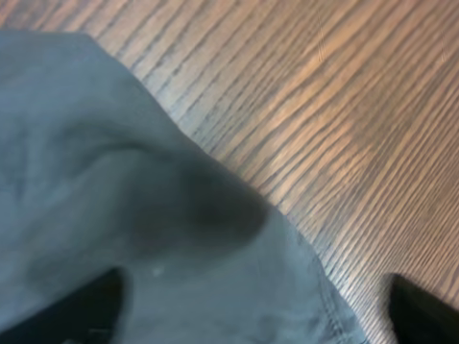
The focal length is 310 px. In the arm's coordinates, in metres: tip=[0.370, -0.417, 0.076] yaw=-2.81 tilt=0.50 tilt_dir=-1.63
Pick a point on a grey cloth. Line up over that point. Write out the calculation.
Grey cloth: pixel (88, 192)
Where the gripper would land: (227, 235)
Gap right in the image ≈ -0.070 m
Gap up in the image ≈ 0.024 m
Image right, in the arm's axes = (cos(yaw), sin(yaw)) = (cos(-2.81), sin(-2.81)) = (-0.946, -0.326)
Image up, in the arm's axes = (-sin(yaw), cos(yaw)) = (0.326, -0.946)
Move = gap right * image right + gap up * image up = -0.070 * (-0.946, -0.326) + 0.024 * (0.326, -0.946) = (0.074, 0.000) m
New position = tip + move = (0.370, -0.417) + (0.074, 0.000) = (0.444, -0.417) m
Distance to move = sqrt(0.074^2 + 0.000^2) = 0.074 m
Lined up already (within 0.02 m)? 0.074 >= 0.02, so no
